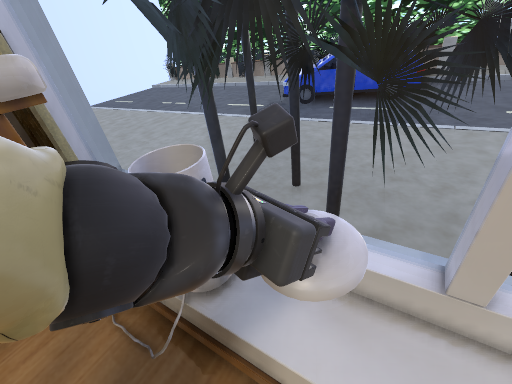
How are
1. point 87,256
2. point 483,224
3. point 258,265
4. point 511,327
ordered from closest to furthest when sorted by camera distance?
point 87,256, point 258,265, point 483,224, point 511,327

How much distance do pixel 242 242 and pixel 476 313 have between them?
17.17 inches

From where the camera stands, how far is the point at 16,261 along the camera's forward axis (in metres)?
0.064

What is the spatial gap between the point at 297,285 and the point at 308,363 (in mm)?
245

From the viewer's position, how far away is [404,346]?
402mm

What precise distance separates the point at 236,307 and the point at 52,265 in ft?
1.559

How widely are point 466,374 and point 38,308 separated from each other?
0.539 metres

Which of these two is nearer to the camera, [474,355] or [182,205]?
[182,205]

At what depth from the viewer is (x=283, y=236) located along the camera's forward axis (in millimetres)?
165

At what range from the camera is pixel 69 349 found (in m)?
0.621

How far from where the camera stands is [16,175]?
6.7cm

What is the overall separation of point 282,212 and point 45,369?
0.793 metres

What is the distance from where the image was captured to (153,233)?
11.2cm

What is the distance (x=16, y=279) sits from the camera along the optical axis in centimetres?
6.5

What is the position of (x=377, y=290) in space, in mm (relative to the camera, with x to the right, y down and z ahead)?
(230, 186, 452)

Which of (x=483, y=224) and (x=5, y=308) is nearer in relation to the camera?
(x=5, y=308)

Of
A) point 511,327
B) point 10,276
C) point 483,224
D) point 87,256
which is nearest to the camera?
point 10,276

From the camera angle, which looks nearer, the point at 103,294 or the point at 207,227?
the point at 103,294

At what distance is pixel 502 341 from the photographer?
369 mm

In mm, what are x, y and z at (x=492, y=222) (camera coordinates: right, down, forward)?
(288, 37, 291)

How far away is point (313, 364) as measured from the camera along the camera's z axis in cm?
39.8

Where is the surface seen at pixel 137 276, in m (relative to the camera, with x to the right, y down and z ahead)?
(-0.053, 0.038, 0.106)

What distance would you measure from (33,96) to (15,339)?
51.4cm
